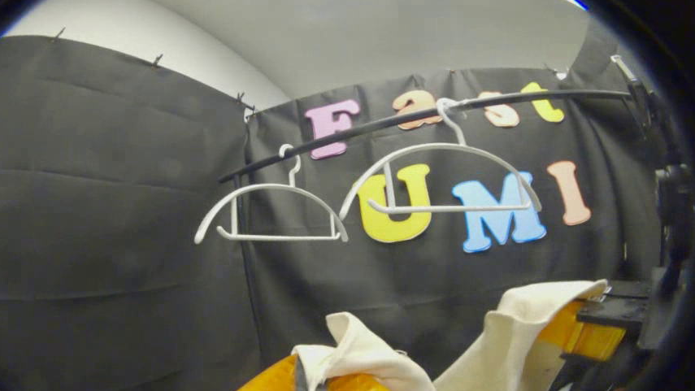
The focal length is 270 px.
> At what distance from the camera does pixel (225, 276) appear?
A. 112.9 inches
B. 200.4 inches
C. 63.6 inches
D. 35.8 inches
D.
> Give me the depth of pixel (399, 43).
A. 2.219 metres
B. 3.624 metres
A.
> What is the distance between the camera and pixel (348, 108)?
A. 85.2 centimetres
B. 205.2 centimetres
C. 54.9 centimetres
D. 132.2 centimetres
D.
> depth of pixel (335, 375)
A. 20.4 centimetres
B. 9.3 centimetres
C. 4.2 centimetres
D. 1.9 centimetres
B.
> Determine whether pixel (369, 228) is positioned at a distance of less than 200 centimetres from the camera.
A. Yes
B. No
A.
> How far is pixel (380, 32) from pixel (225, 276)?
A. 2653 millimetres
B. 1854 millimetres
A.
